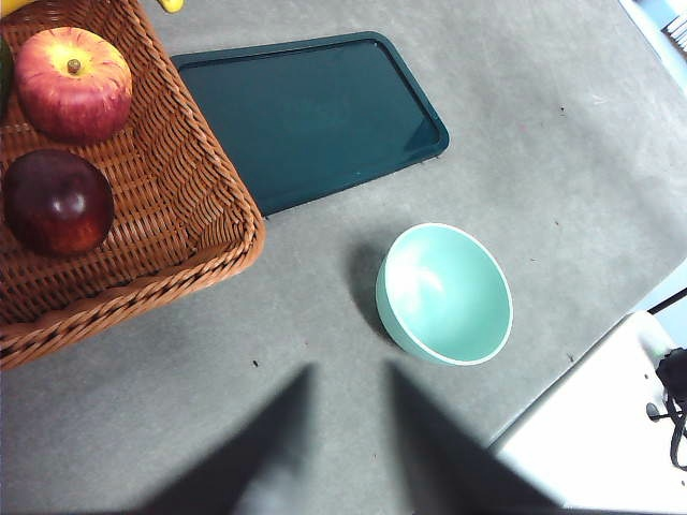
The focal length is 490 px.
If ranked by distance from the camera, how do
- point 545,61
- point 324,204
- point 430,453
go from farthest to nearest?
1. point 545,61
2. point 324,204
3. point 430,453

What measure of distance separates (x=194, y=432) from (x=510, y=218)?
1.272 ft

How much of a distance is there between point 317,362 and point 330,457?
69 mm

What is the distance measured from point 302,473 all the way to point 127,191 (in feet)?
1.051

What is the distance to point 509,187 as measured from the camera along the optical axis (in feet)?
1.838

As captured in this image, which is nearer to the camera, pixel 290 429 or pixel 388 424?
pixel 290 429

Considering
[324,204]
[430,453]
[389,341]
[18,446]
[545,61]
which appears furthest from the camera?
[545,61]

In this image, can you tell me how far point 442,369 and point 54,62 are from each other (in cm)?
36.6

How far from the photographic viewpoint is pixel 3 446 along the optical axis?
0.916 ft

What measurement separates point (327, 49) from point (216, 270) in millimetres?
319

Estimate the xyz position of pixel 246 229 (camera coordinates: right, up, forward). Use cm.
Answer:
(-7.1, 2.0, 33.1)

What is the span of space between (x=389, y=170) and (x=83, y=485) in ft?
1.172

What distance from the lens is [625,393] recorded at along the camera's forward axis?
0.506m

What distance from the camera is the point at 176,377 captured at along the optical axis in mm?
333

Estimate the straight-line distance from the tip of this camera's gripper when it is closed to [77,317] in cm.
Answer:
20.7

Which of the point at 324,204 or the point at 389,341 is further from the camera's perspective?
the point at 324,204

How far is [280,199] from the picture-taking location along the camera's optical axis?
0.420 metres

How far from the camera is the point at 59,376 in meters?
0.305

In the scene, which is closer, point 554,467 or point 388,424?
point 388,424

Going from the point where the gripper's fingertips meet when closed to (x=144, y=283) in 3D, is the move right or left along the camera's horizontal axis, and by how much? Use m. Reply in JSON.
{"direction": "left", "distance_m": 0.128}

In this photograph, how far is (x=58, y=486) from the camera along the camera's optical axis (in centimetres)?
28.3

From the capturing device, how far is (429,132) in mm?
534

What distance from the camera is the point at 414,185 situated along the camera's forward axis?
0.500 meters

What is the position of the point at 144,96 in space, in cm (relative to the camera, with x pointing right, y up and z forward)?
(-15.5, 12.1, 36.6)

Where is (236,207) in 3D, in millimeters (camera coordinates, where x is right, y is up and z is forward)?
(-79, 35, 337)

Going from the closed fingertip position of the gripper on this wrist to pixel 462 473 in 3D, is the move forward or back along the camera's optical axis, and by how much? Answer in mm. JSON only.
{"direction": "back", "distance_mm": 48}

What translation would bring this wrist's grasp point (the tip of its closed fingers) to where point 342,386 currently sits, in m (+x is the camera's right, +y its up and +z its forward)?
(-0.008, -0.071, 0.258)
